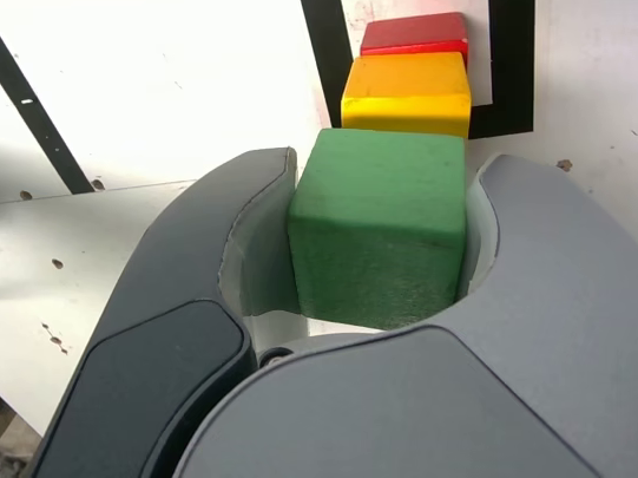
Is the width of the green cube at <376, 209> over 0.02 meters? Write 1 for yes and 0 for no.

1

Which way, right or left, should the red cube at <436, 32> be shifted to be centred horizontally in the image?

left

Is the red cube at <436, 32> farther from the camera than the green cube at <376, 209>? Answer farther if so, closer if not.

farther

